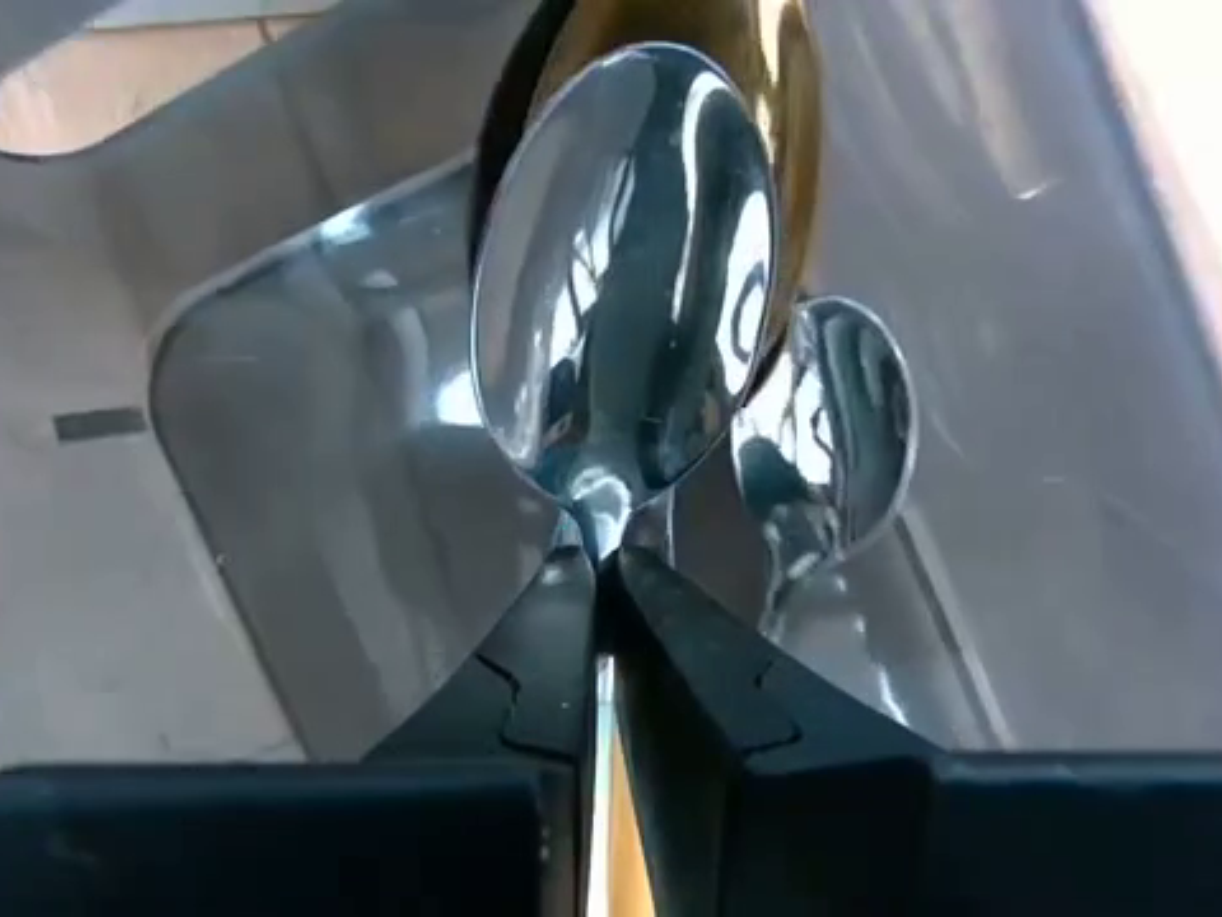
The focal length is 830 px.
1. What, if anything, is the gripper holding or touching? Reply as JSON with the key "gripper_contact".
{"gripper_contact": "silver spoon"}
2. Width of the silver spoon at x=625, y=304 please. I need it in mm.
39
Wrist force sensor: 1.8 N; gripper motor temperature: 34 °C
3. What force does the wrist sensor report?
1.8 N
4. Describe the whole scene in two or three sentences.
A black gripper reaches in from the bottom of the view, with a large shiny silver spoon at its tips. Behind it are a gold-coloured utensil and a smaller silver spoon. They are over a smooth, grey, see-through or shiny surface that looks like a tray or container with rounded corners.
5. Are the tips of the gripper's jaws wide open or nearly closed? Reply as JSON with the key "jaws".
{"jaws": "nearly closed"}
